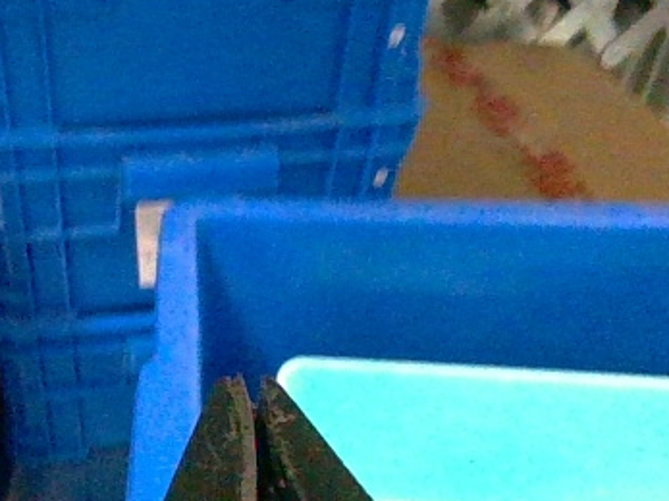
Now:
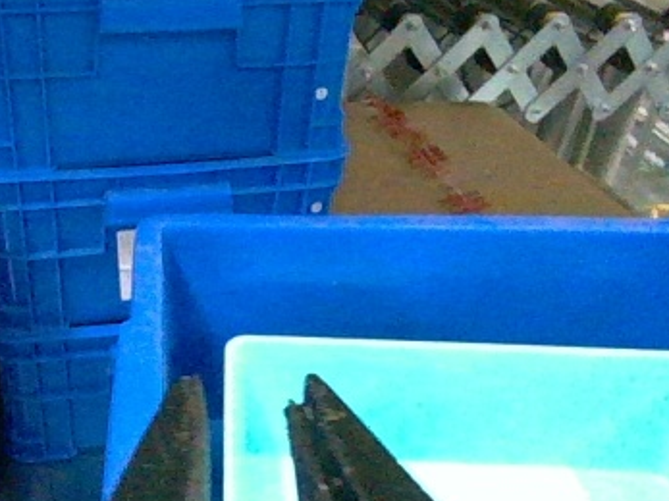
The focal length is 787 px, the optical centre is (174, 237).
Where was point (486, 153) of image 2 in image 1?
[564, 104]
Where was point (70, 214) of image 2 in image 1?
[78, 185]
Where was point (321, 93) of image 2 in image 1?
[395, 36]
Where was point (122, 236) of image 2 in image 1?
[142, 212]
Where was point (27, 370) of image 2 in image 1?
[29, 364]
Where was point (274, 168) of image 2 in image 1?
[333, 131]
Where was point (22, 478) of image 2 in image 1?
[23, 483]
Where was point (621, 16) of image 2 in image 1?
out of view
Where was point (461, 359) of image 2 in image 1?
[586, 396]
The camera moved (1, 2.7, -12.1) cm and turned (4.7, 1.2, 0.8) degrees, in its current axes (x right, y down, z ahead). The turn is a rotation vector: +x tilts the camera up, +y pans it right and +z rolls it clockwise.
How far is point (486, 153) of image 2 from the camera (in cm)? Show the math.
In image 1: (564, 104)
Lens distortion: small
With the camera's turn undone = (564, 104) rotated by (-4.7, -1.2, -0.8) degrees = (538, 165)
Parallax in x = 538 - 486 = 52 px
Pixels from centre = 538 - 174 = 364 px
Depth = (focal length × move right - pixels from centre × move ahead) / parallax = (787 × 1 - 364 × (-12.1)) / 52 = (787 - (-4404.4)) / 52 = 5191.4 / 52 = 99.8 cm
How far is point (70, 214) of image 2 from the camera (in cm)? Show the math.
In image 1: (78, 185)
Lens distortion: small
With the camera's turn undone = (78, 185) rotated by (-4.7, -1.2, -0.8) degrees = (61, 251)
Parallax in y = 251 - 214 = 37 px
Pixels from centre = 251 - 237 = 14 px
Depth = (focal length × move down - pixels from centre × move ahead) / parallax = (787 × 2.7 - 14 × (-12.1)) / 37 = (2124.9 - (-169.4)) / 37 = 2294.3 / 37 = 62.0 cm
